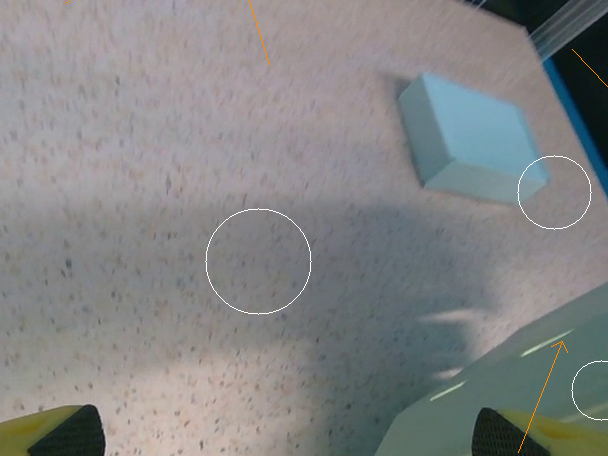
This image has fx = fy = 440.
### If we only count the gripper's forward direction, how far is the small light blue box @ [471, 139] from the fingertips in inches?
14.4 inches

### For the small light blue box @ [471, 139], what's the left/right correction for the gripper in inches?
6.9 inches to the right

